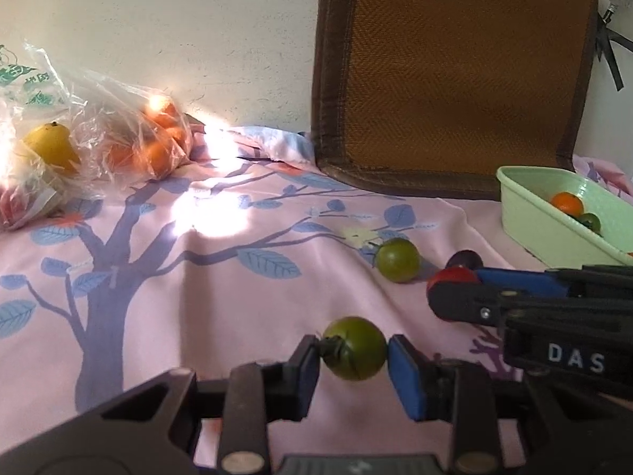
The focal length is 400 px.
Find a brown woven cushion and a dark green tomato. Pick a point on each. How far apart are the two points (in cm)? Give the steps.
Brown woven cushion: pixel (451, 47), depth ~ 37.8 cm
Dark green tomato: pixel (354, 347), depth ~ 13.7 cm
Difference across the image ~ 27.2 cm
Depth difference = 37.8 - 13.7 = 24.1 cm
Straight-line distance = sqrt(difference across the image**2 + depth difference**2) = sqrt(27.2**2 + 24.1**2) = 36.3 cm
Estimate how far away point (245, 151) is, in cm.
37.4
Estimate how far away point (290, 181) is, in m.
0.35
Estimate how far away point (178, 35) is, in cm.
31.2
